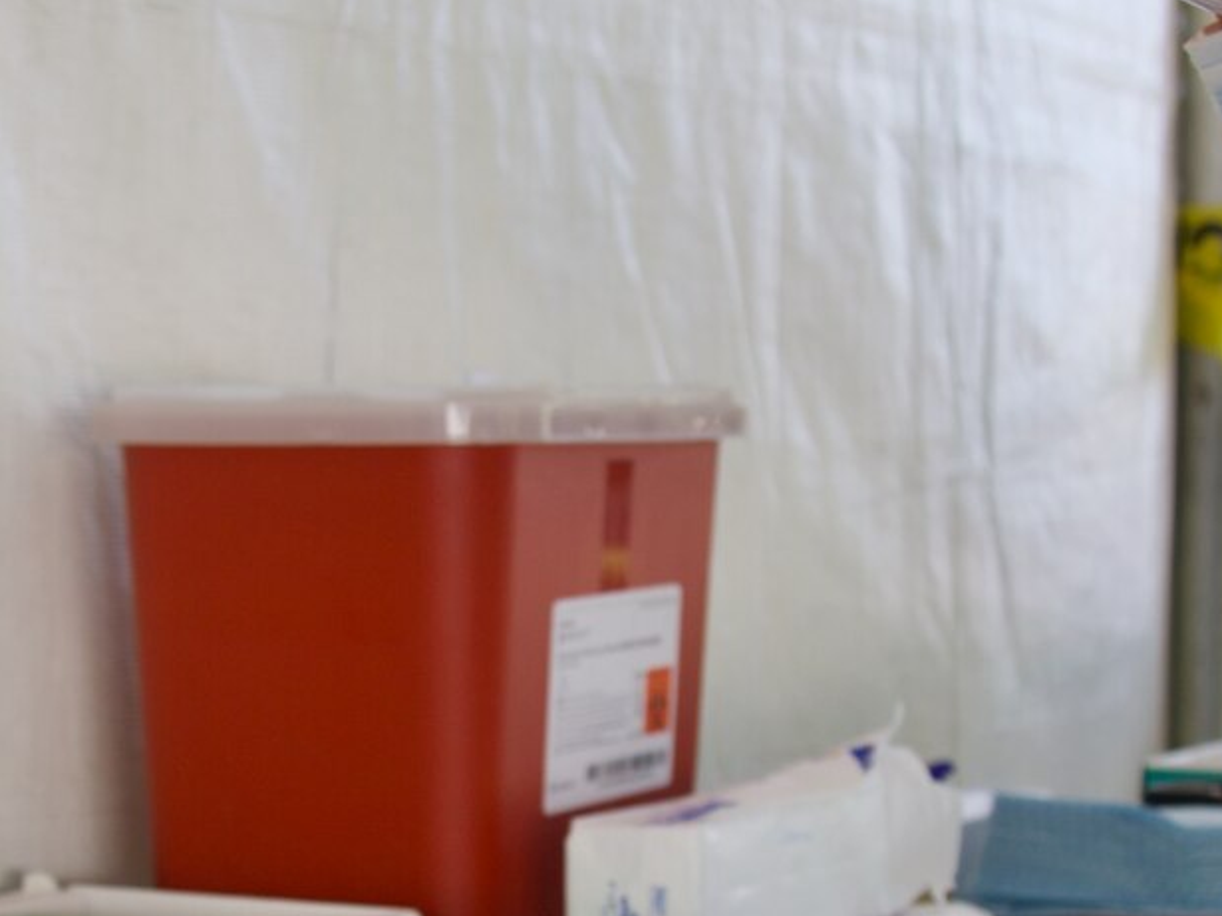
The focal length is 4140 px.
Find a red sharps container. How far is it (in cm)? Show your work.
Position in the image: (414, 644)
Edges: (150, 813), (740, 420)
Apparent size = sqrt((740 - 150)^2 + (813 - 420)^2) = 709 px
True size ≈ 22.0 cm
Depth = focal length * true size / apparent size = 4140 * 22.0 / 709 = 128.5 cm
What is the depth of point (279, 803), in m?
1.295
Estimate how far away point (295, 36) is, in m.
1.432
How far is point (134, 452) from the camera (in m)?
1.308
